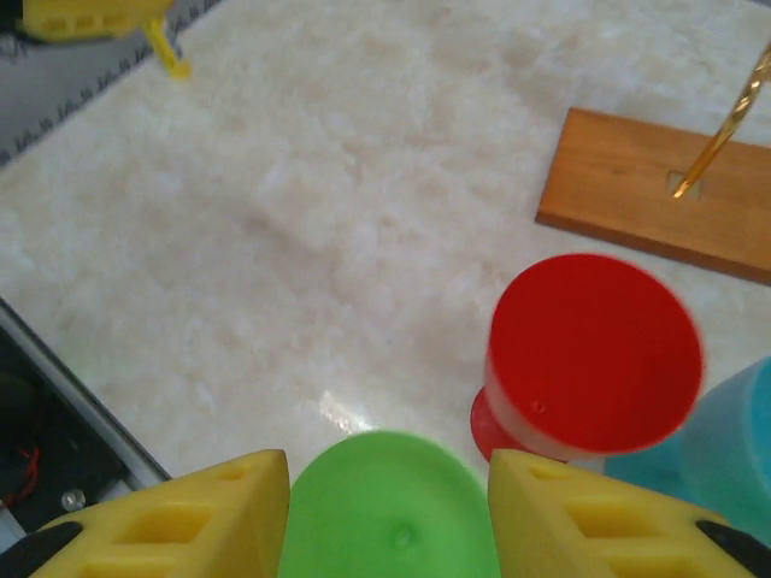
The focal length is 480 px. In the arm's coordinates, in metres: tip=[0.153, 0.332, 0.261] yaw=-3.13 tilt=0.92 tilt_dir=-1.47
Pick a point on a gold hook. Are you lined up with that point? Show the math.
Gold hook: at (724, 133)
Going straight down, the gripper lands at: (427, 513)
Offset right in the image: about 0.220 m
Offset up in the image: about 0.237 m
Image right, in the arm's axes = (cos(yaw), sin(yaw)) = (cos(-3.13), sin(-3.13)) = (-1.000, -0.012)
Image up, in the arm's axes = (-sin(yaw), cos(yaw)) = (0.012, -1.000)
Move = offset right * image right + offset up * image up = 0.220 * (-1.000, -0.012) + 0.237 * (0.012, -1.000) = (-0.217, -0.240) m
New position = tip + move = (0.153, 0.332) + (-0.217, -0.240) = (-0.064, 0.092) m
Length of the move = sqrt((-0.217)^2 + (-0.240)^2) = 0.324 m
Lined up (within 0.02 m)? 0.324 >= 0.02, so no
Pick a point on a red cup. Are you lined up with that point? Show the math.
Red cup: at (595, 367)
Going straight down, the gripper lands at: (427, 513)
Offset right in the image: about 0.084 m
Offset up in the image: about 0.057 m
Image right, in the arm's axes = (cos(yaw), sin(yaw)) = (cos(-3.13), sin(-3.13)) = (-1.000, -0.012)
Image up, in the arm's axes = (-sin(yaw), cos(yaw)) = (0.012, -1.000)
Move = offset right * image right + offset up * image up = 0.084 * (-1.000, -0.012) + 0.057 * (0.012, -1.000) = (-0.083, -0.058) m
New position = tip + move = (0.153, 0.332) + (-0.083, -0.058) = (0.070, 0.274) m
Length of the move = sqrt((-0.083)^2 + (-0.058)^2) = 0.101 m
Lined up (within 0.02 m)? 0.101 >= 0.02, so no
